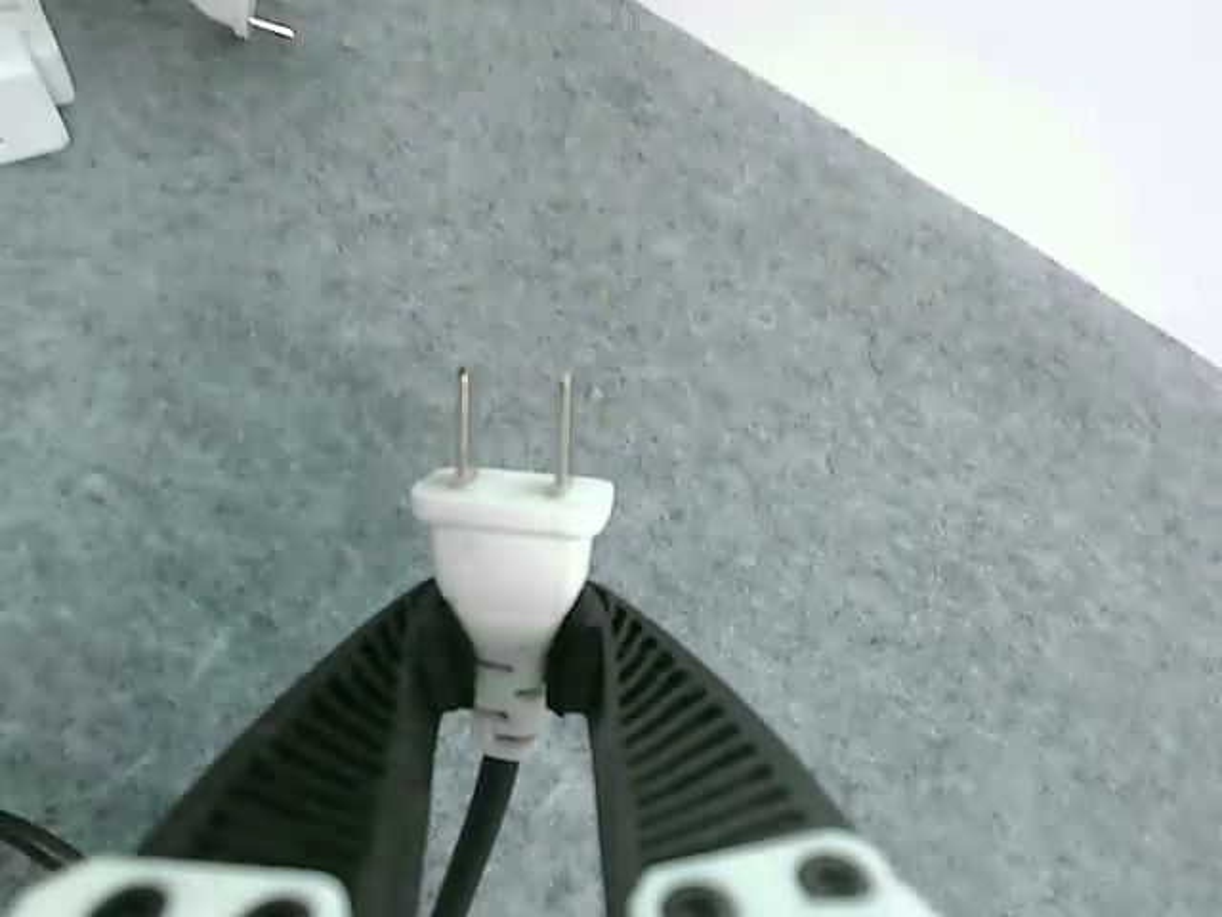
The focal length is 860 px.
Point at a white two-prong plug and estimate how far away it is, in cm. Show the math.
Location: (510, 533)
Edge pixels: (430, 533), (585, 583)
Apparent span = √((585 − 430)² + (583 − 533)²) = 163 px
True span ≈ 2.3 cm
Distance from the camera = focal length × true span / apparent span = 860 × 2.3 / 163 = 12.1 cm
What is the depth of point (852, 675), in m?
0.262
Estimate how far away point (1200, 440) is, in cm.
35.3
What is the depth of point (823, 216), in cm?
37.9
